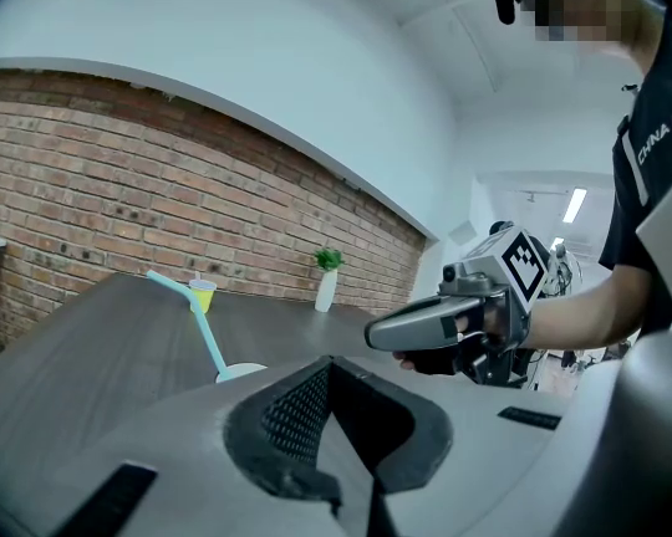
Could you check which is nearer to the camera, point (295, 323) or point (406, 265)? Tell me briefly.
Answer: Of the two, point (295, 323) and point (406, 265), the one nearest the camera is point (295, 323).
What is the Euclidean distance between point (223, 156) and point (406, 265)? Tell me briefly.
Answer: The actual distance between point (223, 156) and point (406, 265) is close to 1420 mm.
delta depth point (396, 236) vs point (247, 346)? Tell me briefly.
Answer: Point (396, 236) is more remote from the camera than point (247, 346) by 964 mm.
